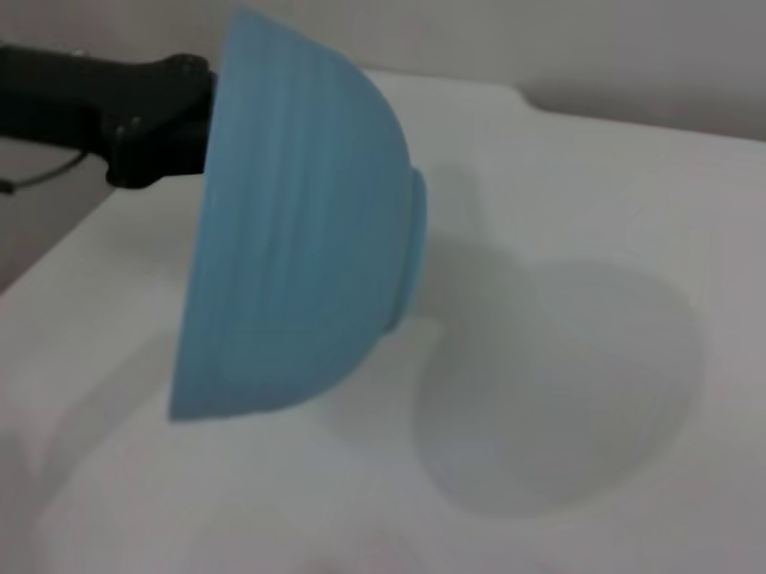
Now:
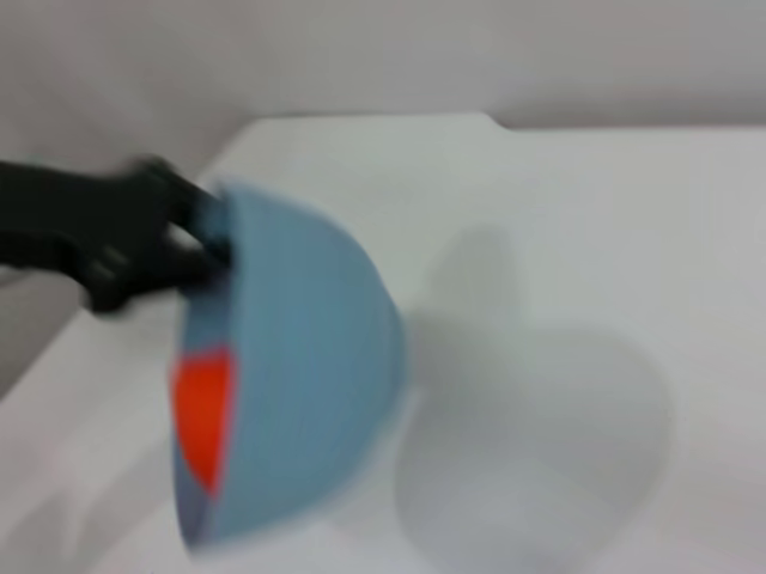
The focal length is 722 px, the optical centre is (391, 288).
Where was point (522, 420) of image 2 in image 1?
[516, 426]
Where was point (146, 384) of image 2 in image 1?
[115, 321]
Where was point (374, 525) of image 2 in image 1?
[343, 517]
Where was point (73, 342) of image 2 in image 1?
[42, 263]
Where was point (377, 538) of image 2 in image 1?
[345, 532]
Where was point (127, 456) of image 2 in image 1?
[86, 397]
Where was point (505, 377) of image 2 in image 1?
[503, 375]
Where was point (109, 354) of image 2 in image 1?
[78, 282]
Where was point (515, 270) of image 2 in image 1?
[525, 258]
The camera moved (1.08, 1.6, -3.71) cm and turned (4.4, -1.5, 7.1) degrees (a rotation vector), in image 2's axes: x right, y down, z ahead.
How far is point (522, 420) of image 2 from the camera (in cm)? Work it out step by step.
Same point in image 1: (516, 426)
Lens distortion: small
Without the rotation = (516, 426) rotated by (-4.4, 1.5, -7.1) degrees = (558, 467)
Parallax in y = 467 - 420 = 47 px
Pixels from centre = 467 - 288 = 179 px
Depth = (focal length * move down - pixels from centre * move ahead) / parallax = (722 * 1.6 - 179 * (-3.71)) / 47 = (1155.2 - (-664.09)) / 47 = 1819.29 / 47 = 38.7 cm
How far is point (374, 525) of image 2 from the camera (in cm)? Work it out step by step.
Same point in image 1: (343, 517)
Lens distortion: small
Without the rotation = (343, 517) rotated by (-4.4, 1.5, -7.1) degrees = (394, 582)
Parallax in y = 582 - 525 = 57 px
Pixels from centre = 582 - 288 = 294 px
Depth = (focal length * move down - pixels from centre * move ahead) / parallax = (722 * 1.6 - 294 * (-3.71)) / 57 = (1155.2 - (-1090.74)) / 57 = 2245.94 / 57 = 39.4 cm
